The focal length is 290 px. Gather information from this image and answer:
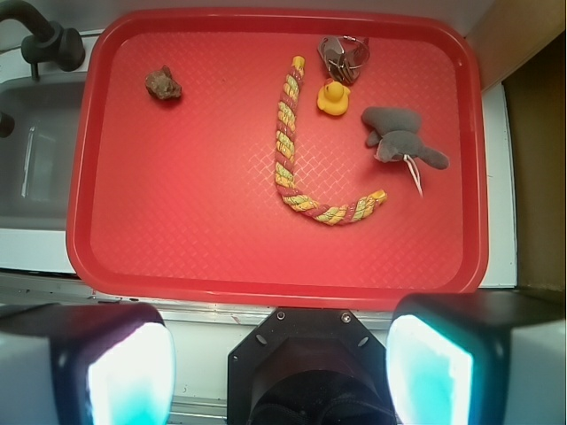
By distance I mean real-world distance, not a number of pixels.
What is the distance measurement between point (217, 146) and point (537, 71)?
331 millimetres

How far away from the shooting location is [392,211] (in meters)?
0.288

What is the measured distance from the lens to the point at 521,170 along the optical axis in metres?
0.286

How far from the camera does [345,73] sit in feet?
0.972

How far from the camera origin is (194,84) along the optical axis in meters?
0.309

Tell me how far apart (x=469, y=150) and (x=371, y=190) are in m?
0.110

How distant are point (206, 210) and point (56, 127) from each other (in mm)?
205

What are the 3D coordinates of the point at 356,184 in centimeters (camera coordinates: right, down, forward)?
(8.7, -3.2, 29.2)

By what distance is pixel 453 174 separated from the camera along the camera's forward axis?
11.44 inches

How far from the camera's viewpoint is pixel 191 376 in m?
0.282

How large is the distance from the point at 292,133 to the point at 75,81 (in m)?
0.260

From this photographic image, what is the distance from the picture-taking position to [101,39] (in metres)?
0.303

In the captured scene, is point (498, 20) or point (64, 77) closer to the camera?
point (498, 20)

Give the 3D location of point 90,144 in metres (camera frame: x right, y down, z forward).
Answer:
(-0.186, -0.075, 0.296)

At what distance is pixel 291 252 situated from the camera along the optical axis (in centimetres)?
28.7

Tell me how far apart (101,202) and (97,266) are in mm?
66

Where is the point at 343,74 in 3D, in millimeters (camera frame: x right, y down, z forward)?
(76, -147, 297)

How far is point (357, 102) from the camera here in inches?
11.88

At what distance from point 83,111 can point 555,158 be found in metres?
0.468
